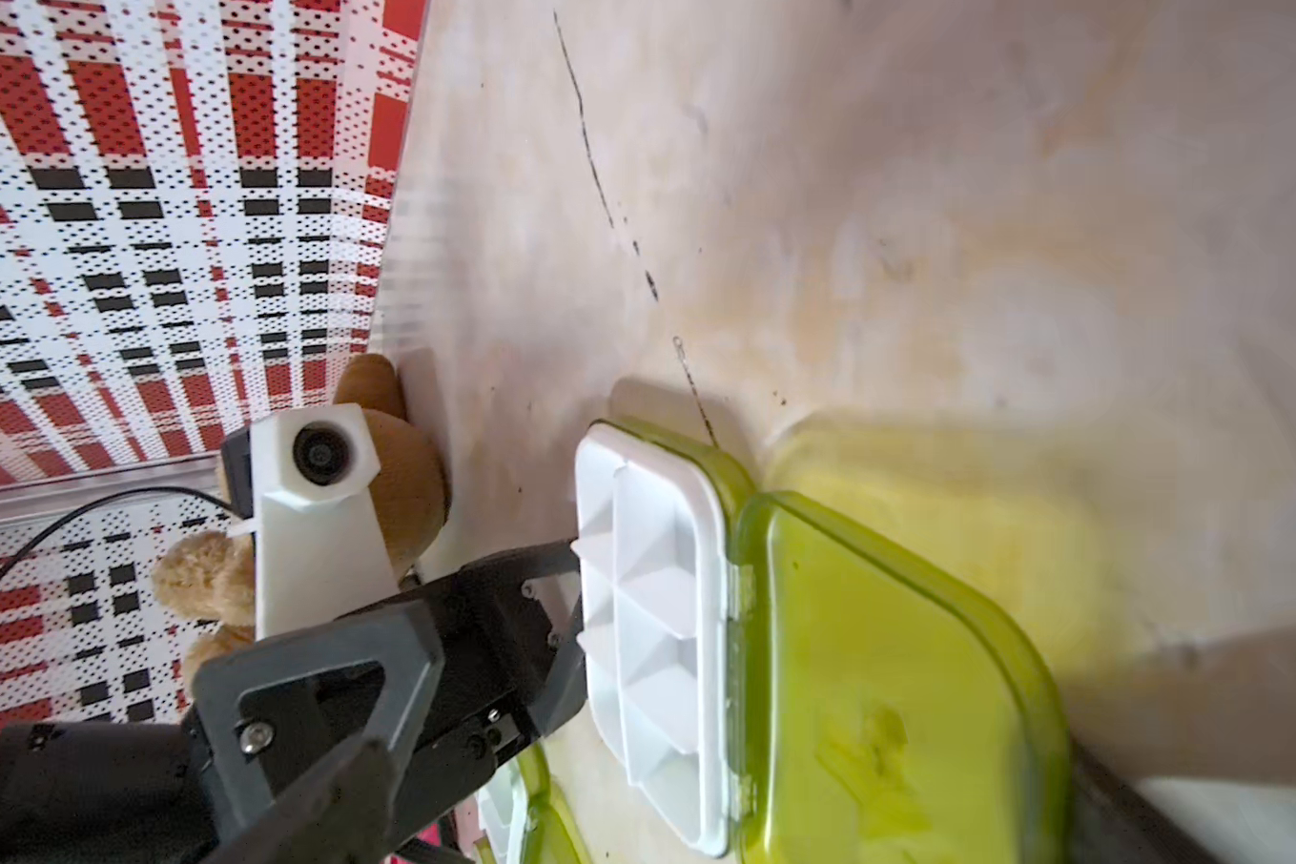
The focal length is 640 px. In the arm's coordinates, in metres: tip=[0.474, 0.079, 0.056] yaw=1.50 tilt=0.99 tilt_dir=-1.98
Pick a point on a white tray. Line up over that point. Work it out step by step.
White tray: pixel (656, 623)
Going straight down, the gripper lands at: (893, 686)
Error right in the image ≈ -0.053 m
Error up in the image ≈ -0.006 m, after correcting for the viewing angle (in raw pixels, the point is above the landing spot)
Image right, in the arm's axes = (cos(yaw), sin(yaw)) = (cos(1.50), sin(1.50)) = (0.071, 0.997)
Image up, in the arm's axes = (-sin(yaw), cos(yaw)) = (-0.997, 0.071)
Move = error right * image right + error up * image up = -0.053 * (0.071, 0.997) + (-0.006) * (-0.997, 0.071) = (0.002, -0.053) m
Goal = tip + move = (0.474, 0.079) + (0.002, -0.053) = (0.476, 0.026) m
Length of the move = sqrt(0.002^2 + (-0.053)^2) = 0.053 m
Lined up before the move (within 0.02 m)? 0.053 >= 0.02, so no
